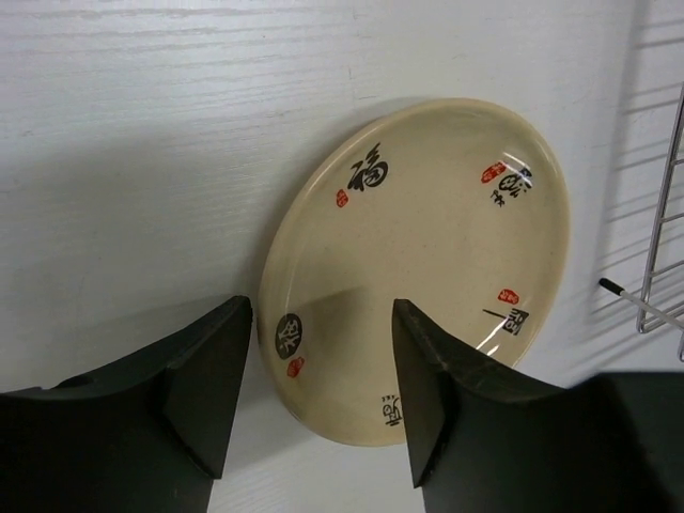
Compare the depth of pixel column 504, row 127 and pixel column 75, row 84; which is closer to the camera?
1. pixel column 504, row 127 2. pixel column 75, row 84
2
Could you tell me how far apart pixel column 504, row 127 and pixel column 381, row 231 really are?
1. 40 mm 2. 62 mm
2
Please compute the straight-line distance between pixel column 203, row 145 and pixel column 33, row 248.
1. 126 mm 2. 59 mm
2
